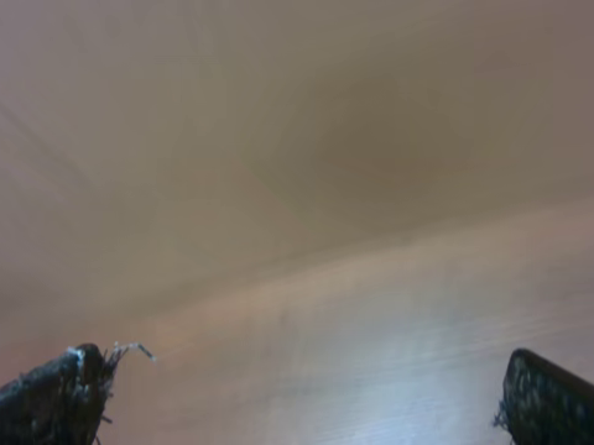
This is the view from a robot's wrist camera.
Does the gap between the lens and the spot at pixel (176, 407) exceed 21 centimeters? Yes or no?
yes
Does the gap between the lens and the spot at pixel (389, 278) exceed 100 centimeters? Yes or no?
no
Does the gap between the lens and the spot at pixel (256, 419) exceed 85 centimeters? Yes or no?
no
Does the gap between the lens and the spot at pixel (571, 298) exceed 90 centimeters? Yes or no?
no
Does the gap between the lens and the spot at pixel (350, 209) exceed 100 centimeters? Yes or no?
no
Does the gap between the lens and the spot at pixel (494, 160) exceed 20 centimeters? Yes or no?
yes
